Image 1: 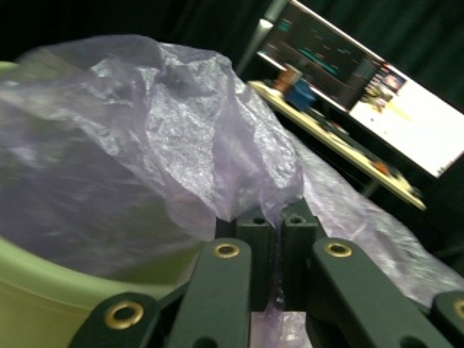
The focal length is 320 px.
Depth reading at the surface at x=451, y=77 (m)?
roughly 1.74 m

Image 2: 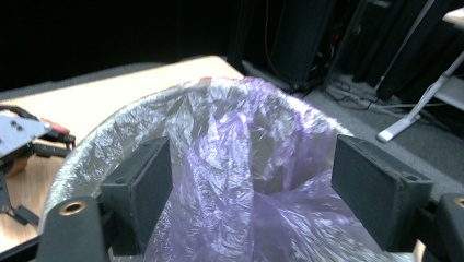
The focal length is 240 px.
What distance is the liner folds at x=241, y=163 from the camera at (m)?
roughly 0.17 m

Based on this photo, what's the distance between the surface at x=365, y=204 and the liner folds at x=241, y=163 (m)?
roughly 0.10 m

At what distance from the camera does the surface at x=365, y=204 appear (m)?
roughly 0.08 m

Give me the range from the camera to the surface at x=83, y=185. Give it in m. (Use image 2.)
roughly 0.14 m

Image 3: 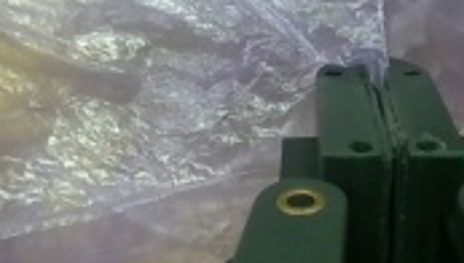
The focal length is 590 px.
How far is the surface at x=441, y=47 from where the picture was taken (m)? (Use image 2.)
roughly 1.52 m

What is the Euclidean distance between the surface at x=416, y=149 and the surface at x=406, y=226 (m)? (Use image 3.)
roughly 0.01 m

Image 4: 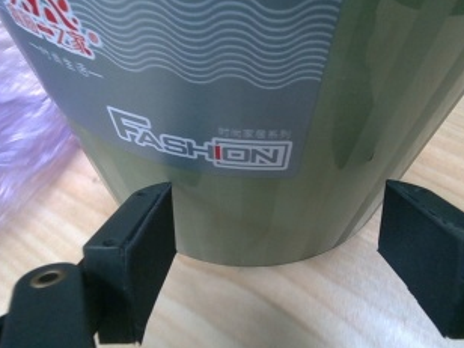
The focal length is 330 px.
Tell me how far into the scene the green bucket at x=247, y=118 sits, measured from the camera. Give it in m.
roughly 0.08 m

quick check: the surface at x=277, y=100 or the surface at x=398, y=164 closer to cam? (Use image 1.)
the surface at x=277, y=100

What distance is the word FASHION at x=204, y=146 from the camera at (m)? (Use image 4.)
roughly 0.09 m

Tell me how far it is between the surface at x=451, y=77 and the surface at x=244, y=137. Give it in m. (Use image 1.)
roughly 2.12 m

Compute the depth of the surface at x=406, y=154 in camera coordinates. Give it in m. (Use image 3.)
roughly 0.08 m

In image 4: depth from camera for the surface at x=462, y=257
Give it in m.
roughly 0.06 m

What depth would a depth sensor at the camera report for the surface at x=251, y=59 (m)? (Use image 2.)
roughly 1.72 m

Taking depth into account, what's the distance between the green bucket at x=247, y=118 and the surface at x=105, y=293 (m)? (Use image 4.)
roughly 0.05 m

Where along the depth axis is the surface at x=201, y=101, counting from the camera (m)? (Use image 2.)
roughly 0.21 m

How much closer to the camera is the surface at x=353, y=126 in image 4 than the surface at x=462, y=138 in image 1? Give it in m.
1.56 m

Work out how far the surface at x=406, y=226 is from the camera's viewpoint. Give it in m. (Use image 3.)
roughly 0.08 m

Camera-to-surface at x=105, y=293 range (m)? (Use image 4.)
roughly 0.07 m

